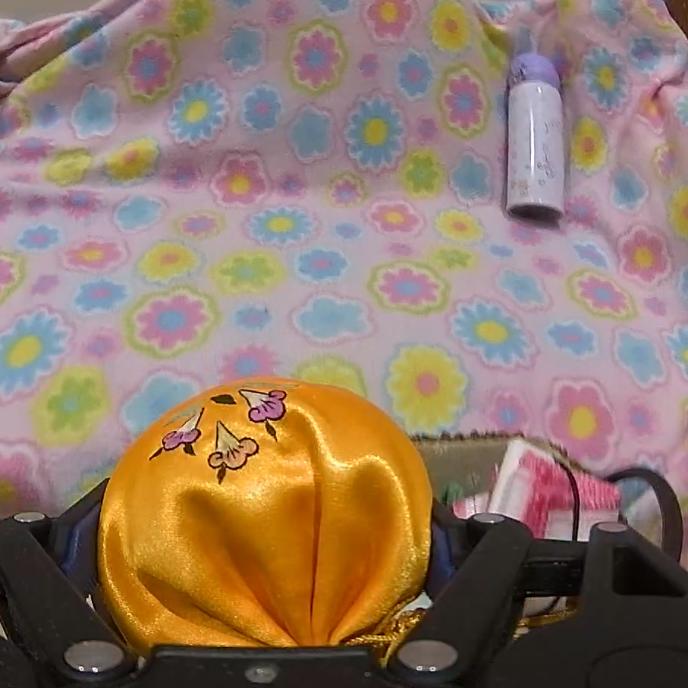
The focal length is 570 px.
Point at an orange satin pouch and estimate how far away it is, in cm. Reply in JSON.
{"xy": [265, 514], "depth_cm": 10.1}
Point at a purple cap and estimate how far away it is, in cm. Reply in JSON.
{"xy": [534, 69], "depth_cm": 51.1}
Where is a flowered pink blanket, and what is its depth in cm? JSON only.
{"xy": [258, 204], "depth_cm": 55.1}
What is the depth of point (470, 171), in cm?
55.6
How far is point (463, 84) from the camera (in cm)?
53.0
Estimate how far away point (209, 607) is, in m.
0.093
